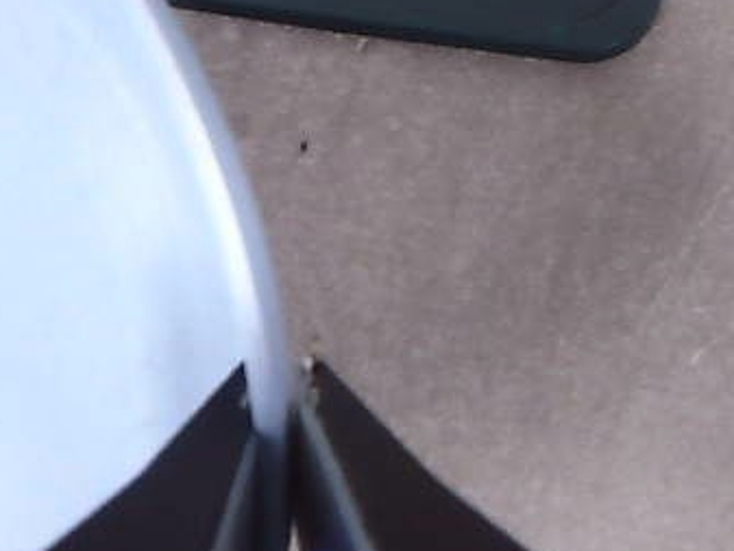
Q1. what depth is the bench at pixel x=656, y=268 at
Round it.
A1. About 13in

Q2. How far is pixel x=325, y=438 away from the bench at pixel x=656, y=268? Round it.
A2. About 9in

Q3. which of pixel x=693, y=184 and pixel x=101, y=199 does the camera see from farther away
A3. Pixel x=693, y=184

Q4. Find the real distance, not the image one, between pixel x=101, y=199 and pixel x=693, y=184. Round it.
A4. About 9in

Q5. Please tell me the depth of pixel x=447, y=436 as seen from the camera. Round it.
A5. About 13in

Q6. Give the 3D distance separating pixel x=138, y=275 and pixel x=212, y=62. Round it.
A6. About 9in

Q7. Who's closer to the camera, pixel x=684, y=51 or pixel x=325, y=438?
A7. Pixel x=325, y=438

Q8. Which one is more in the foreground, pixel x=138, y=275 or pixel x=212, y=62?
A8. Pixel x=138, y=275

